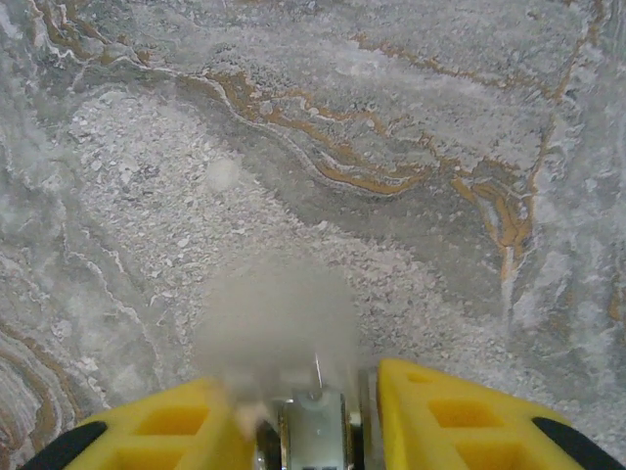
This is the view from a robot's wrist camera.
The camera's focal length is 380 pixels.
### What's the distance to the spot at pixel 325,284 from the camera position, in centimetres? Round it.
12

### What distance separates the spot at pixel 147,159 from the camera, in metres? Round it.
0.14

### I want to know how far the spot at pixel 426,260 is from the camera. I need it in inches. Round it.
5

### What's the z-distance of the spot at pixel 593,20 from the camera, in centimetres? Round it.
13

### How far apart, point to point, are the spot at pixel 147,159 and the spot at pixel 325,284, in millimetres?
78

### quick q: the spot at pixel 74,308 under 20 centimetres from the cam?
Yes.

